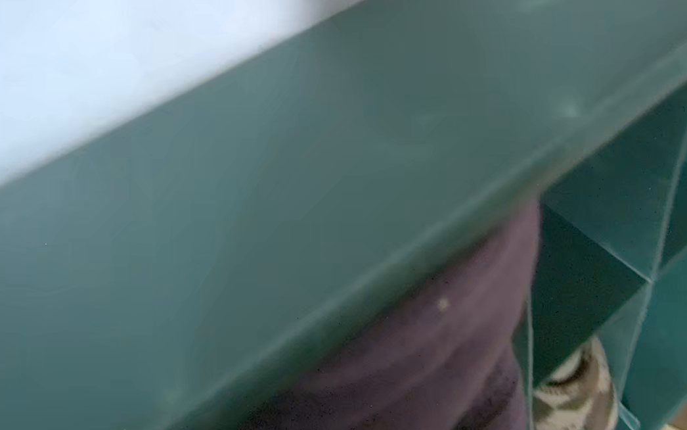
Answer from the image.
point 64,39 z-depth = 92 mm
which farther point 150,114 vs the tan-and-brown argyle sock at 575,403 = The tan-and-brown argyle sock at 575,403
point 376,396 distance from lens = 65 mm
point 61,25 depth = 90 mm
